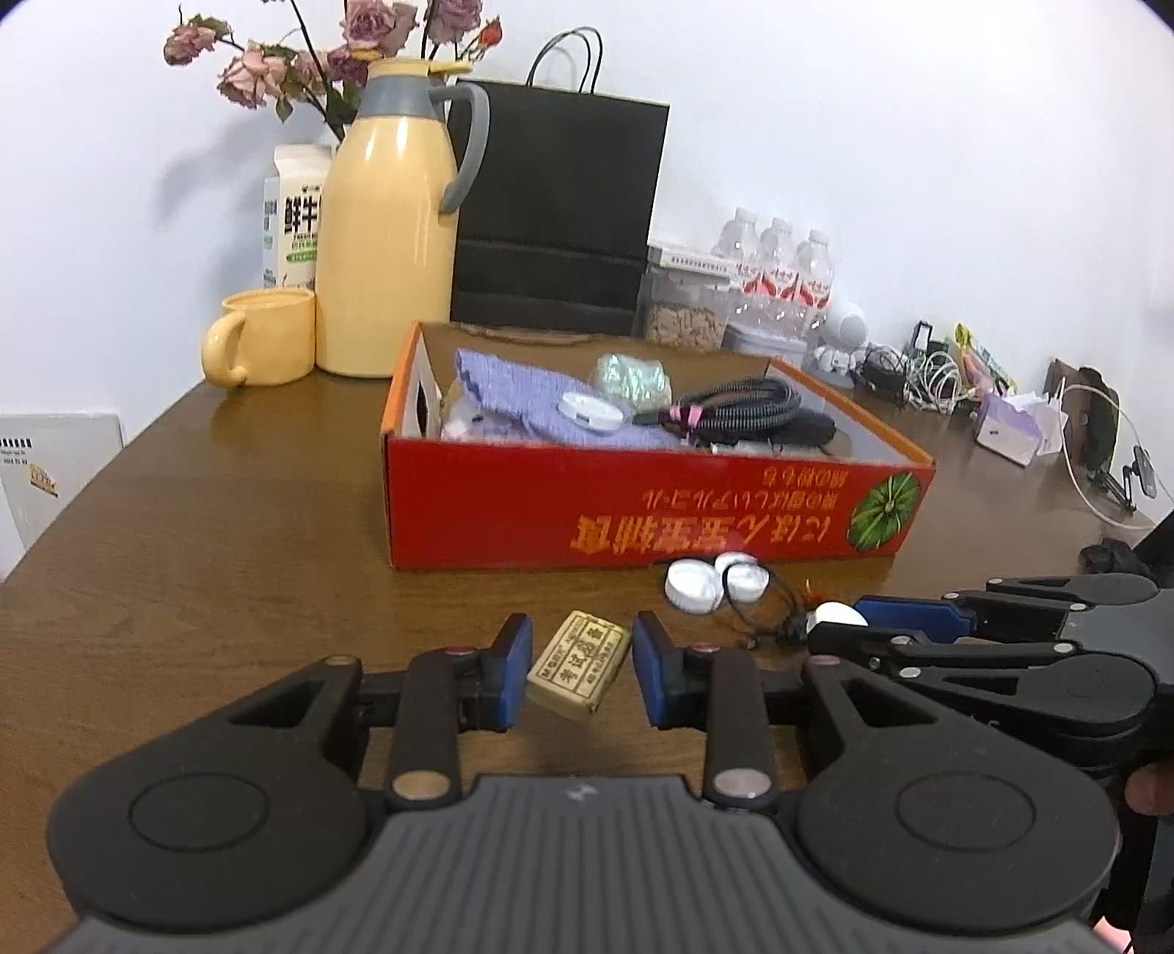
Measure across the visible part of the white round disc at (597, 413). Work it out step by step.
True size ≈ 4.3 cm
Edge pixels: (558, 403), (626, 421)
Size in the image = √((626 − 558)² + (421 − 403)²) = 70 px
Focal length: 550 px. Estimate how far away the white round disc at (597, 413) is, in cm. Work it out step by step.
Distance = focal length × true size / size in the image = 550 × 4.3 / 70 = 33.8 cm
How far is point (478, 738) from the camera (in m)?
0.182
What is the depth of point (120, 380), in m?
0.650
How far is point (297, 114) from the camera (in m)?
0.538
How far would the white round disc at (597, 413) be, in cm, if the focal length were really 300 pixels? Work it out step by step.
Distance = focal length × true size / size in the image = 300 × 4.3 / 70 = 18.4 cm
